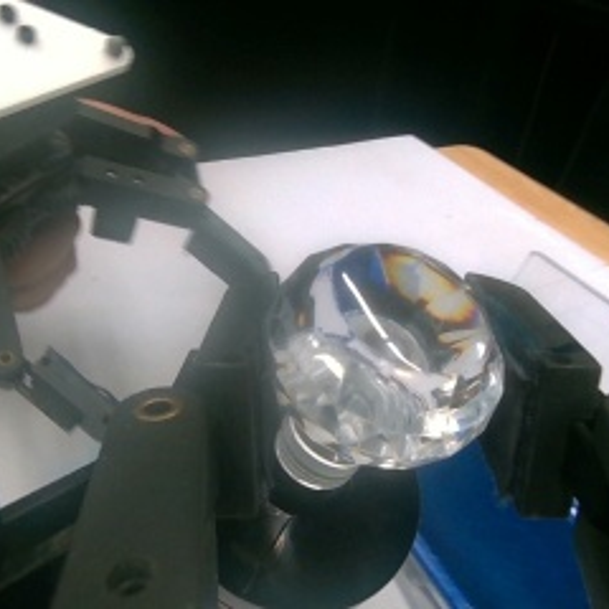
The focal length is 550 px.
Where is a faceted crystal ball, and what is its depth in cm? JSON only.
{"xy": [384, 348], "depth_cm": 7.4}
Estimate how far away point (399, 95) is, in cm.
127.5
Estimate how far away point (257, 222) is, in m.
0.45
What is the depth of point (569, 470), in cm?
7.5
